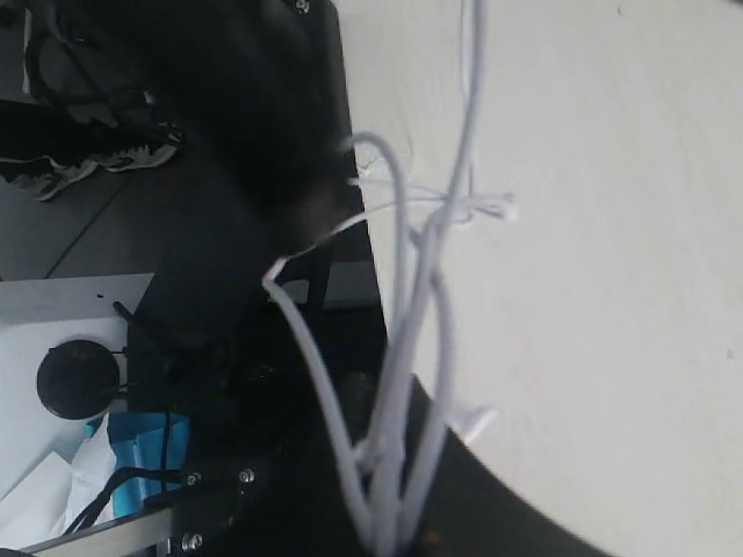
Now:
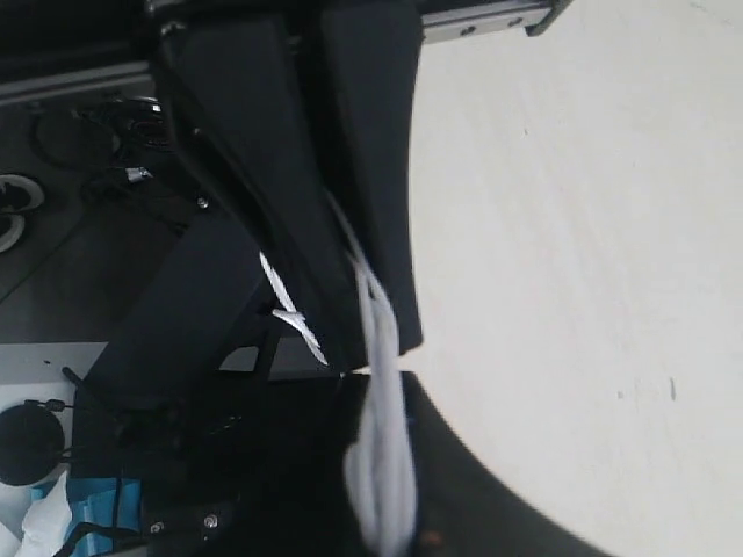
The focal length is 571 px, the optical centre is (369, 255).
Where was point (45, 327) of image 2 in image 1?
[131, 249]
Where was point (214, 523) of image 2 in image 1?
[249, 478]
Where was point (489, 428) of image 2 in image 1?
[557, 389]
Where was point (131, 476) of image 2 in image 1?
[183, 412]
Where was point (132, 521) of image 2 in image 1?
[181, 462]
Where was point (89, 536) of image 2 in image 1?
[139, 479]
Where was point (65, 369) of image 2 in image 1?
[116, 303]
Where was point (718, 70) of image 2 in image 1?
out of view
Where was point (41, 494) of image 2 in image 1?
[91, 433]
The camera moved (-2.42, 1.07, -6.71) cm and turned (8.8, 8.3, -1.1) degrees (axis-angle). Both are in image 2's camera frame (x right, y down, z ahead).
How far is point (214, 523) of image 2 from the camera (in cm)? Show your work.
Match in image 1: (249, 478)
Lens distortion: small
With the camera's turn undone = (249, 478) rotated by (-8.8, -8.3, 1.1) degrees = (140, 596)
Shift in x = 140 - 214 = -74 px
Pixels from centre = 140 - 369 = -229 px
Depth = (focal length * move right - pixels from centre * move ahead) / shift = (571 * (-2.42) - (-229) * (-6.71)) / (-74) = (-1381.82 - 1536.59) / (-74) = -2918.41 / (-74) = 39.4 cm
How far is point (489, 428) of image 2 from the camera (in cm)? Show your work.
Match in image 1: (557, 389)
Lens distortion: small
With the camera's turn undone = (557, 389) rotated by (-8.8, -8.3, 1.1) degrees = (472, 482)
Shift in y = 482 - 428 = 54 px
Pixels from centre = 482 - 255 = 227 px
Depth = (focal length * move down - pixels from centre * move ahead) / shift = (571 * 1.07 - 227 * (-6.71)) / 54 = (610.97 - (-1523.17)) / 54 = 2134.14 / 54 = 39.5 cm
